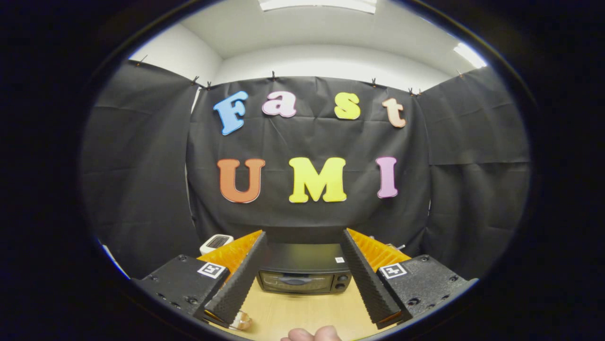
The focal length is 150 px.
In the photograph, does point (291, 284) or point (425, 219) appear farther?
point (425, 219)

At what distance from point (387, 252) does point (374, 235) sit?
3.383 ft

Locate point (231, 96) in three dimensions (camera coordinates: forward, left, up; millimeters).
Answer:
(941, 592, 685)

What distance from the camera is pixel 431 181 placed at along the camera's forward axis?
111.2 centimetres

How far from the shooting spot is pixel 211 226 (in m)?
0.823

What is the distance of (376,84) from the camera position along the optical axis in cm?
109.5

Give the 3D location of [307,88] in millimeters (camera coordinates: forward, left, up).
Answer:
(981, -8, 726)

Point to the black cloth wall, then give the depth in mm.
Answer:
(307, 218), 870 mm

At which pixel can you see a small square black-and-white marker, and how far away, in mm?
(211,269), 57 mm

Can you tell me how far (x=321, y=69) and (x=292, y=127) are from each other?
2.746 feet

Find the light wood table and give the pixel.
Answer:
(307, 313)

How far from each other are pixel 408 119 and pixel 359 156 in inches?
28.75

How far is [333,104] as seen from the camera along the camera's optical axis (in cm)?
98.5

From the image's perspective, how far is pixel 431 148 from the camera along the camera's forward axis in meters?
1.106

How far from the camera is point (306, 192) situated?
2.935ft

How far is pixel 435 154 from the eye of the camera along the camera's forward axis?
1.067 metres

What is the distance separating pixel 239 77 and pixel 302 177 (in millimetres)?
1244

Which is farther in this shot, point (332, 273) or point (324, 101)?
point (324, 101)

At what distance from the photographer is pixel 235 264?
0.077 metres

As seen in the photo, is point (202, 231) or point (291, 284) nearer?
point (291, 284)
